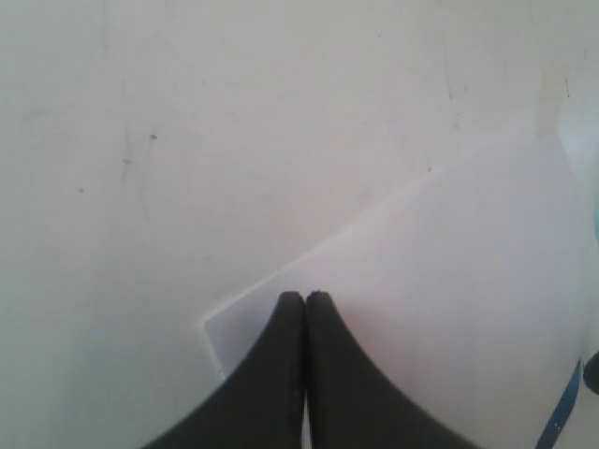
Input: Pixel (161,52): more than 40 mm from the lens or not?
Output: Yes
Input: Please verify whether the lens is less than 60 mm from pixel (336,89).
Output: No
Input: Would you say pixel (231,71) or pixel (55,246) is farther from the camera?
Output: pixel (231,71)
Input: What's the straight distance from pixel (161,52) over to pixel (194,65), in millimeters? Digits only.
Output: 8
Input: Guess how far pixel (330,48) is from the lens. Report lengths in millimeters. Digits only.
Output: 130
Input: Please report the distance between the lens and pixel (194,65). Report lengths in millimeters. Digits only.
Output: 105
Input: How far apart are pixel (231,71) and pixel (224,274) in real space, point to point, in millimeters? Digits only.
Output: 49
